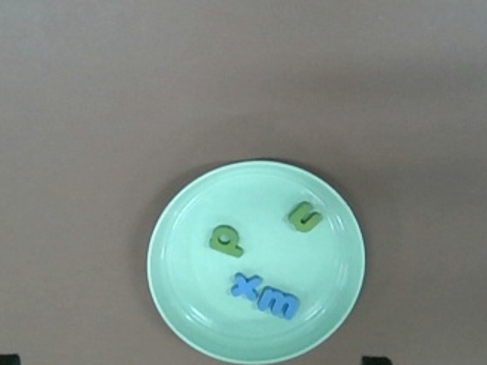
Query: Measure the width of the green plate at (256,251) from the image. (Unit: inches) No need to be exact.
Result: approx. 8 in
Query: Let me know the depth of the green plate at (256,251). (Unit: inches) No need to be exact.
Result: approx. 22 in
